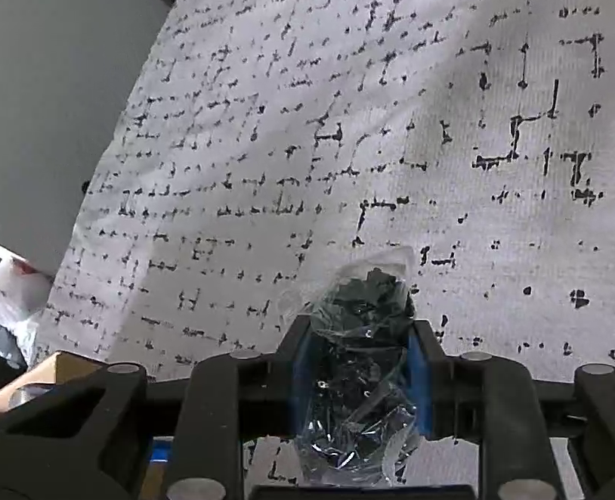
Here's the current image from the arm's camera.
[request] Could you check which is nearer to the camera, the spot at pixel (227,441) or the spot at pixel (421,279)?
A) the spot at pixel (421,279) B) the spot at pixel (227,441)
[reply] B
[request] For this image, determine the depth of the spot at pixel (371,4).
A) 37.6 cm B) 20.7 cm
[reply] A
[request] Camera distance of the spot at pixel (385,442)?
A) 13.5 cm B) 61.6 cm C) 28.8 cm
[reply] A
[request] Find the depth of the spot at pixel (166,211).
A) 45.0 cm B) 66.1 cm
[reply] A
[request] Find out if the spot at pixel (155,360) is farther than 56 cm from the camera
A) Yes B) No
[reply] B
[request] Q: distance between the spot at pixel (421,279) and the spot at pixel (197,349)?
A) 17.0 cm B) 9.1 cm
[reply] A
